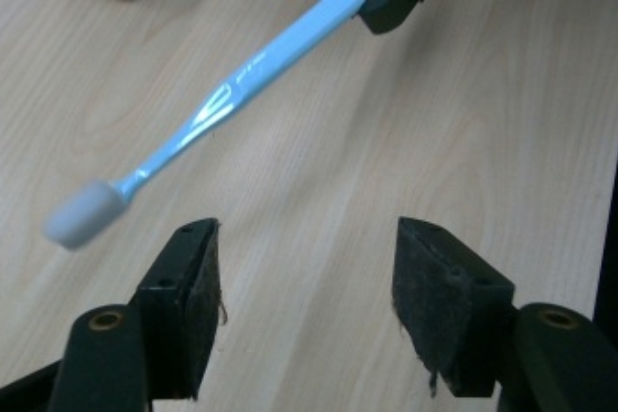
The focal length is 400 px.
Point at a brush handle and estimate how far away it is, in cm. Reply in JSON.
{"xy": [272, 54], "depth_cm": 15.3}
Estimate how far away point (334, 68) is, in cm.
21.8
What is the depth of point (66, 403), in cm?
5.1
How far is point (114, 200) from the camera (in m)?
0.150
